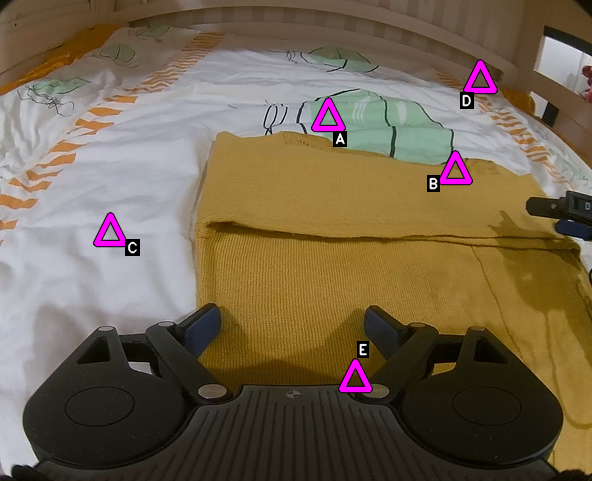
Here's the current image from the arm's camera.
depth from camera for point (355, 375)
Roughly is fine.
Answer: roughly 12 centimeters
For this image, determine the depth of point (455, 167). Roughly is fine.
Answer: roughly 27 centimeters
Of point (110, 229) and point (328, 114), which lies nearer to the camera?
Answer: point (110, 229)
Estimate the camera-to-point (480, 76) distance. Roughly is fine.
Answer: roughly 80 centimeters
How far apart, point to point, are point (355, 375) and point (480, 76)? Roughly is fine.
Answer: roughly 130 centimeters
